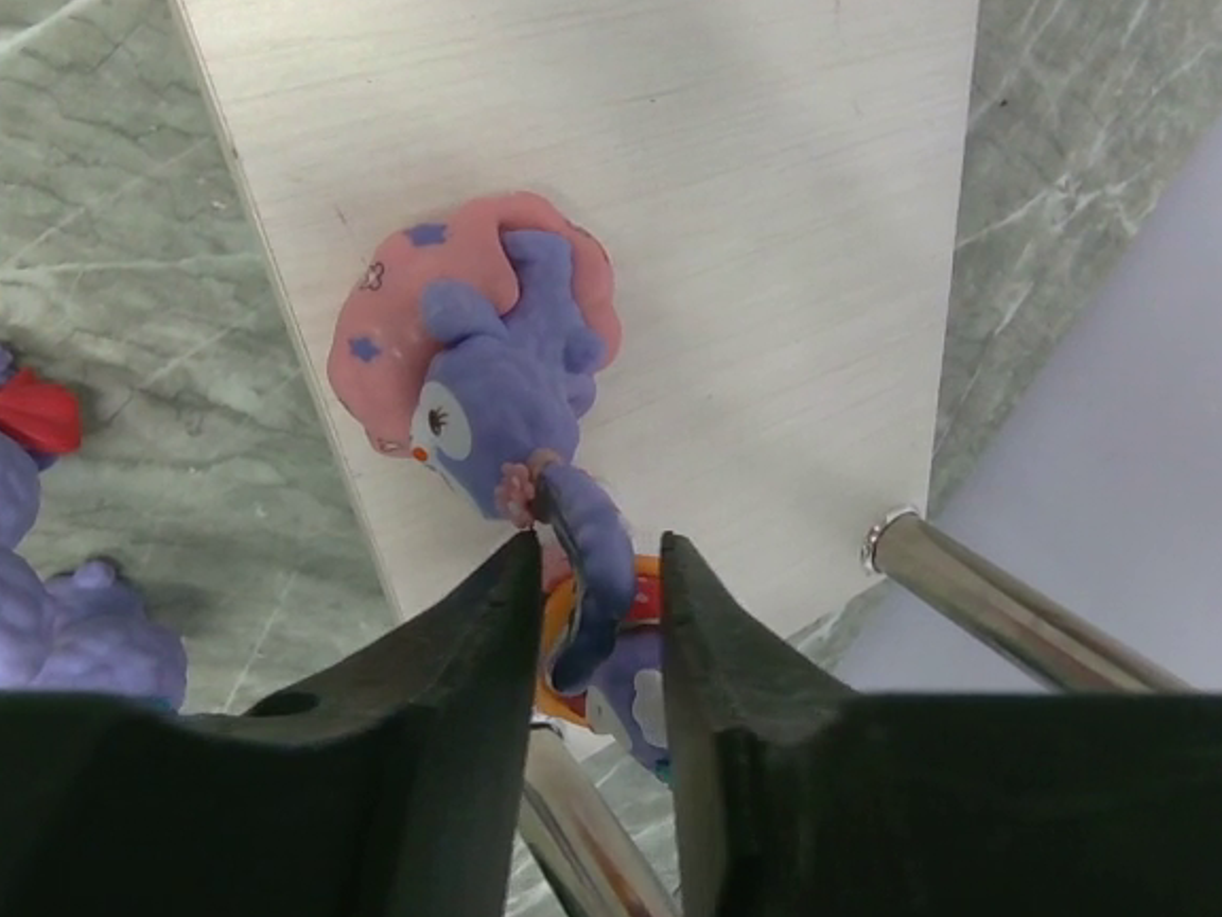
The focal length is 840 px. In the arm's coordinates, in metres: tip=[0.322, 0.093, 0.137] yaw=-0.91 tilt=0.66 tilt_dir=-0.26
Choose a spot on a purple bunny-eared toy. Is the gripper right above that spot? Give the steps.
Purple bunny-eared toy: at (77, 631)
Going straight down, the gripper lands at: (467, 417)
Error right in the picture ≈ -0.093 m
Error up in the picture ≈ -0.045 m
Picture right, in the arm's axes = (cos(yaw), sin(yaw)) = (cos(-0.91), sin(-0.91)) = (0.614, -0.790)
Picture up, in the arm's axes = (-sin(yaw), cos(yaw)) = (0.790, 0.614)
Move = error right × picture right + error up × picture up = -0.093 × (0.614, -0.790) + (-0.045) × (0.790, 0.614) = (-0.093, 0.046) m
New position = tip + move = (0.322, 0.093) + (-0.093, 0.046) = (0.229, 0.139) m
Length of the move = √((-0.093)² + 0.046²) = 0.104 m
Lined up (within 0.02 m)? 0.104 ≥ 0.02, so no
